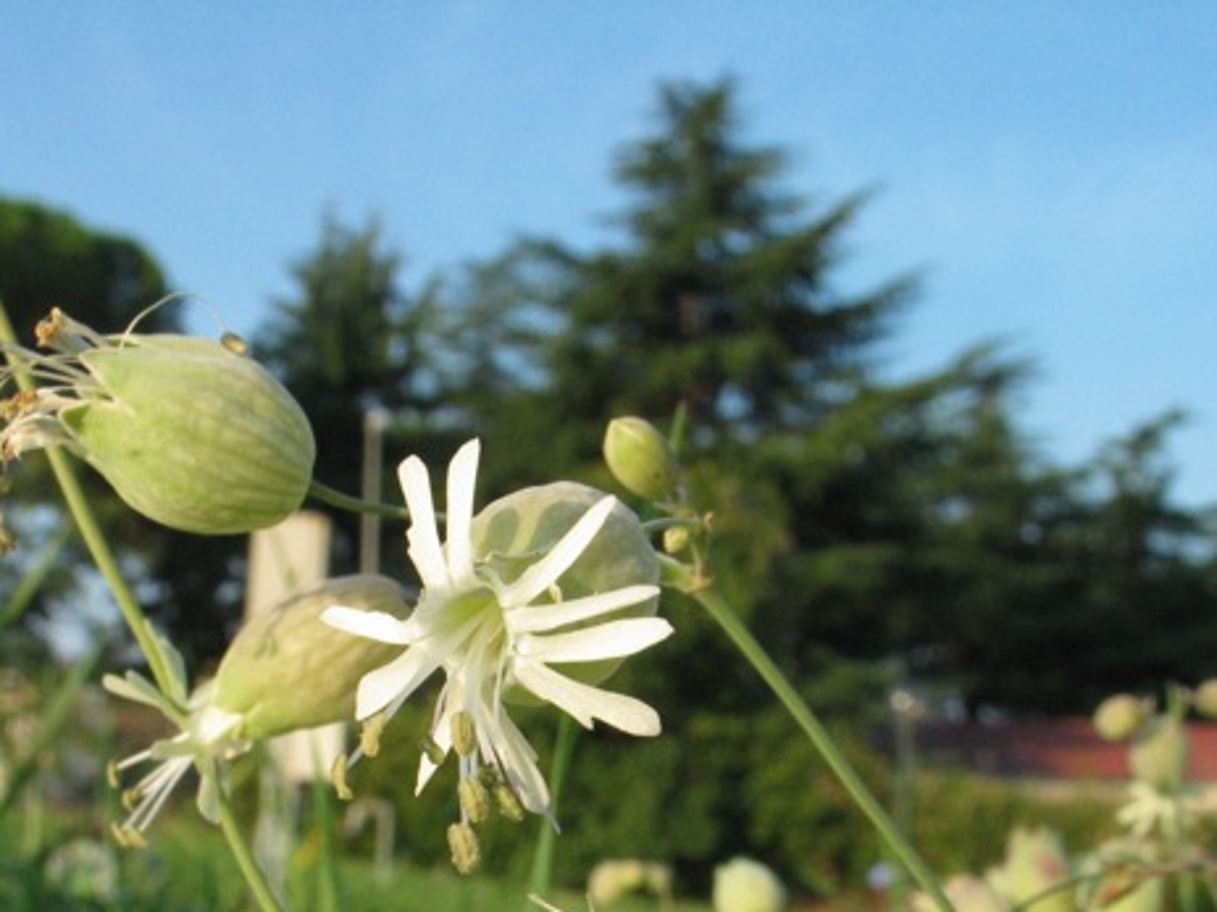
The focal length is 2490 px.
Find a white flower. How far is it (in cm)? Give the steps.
Position in the image: (500, 637)
Edges: (400, 466), (548, 813)
Apparent size = √((548 - 400)² + (813 - 466)²) = 377 px
True size ≈ 1.9 cm
Depth = focal length · true size / apparent size = 2490 · 1.9 / 377 = 12.5 cm
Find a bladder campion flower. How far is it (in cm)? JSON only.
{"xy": [127, 416], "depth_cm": 13.3}
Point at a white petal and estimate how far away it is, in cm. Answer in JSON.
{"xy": [587, 700], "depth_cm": 11.8}
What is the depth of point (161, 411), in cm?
13.2
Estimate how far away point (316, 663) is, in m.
0.138
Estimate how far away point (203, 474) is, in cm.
13.1
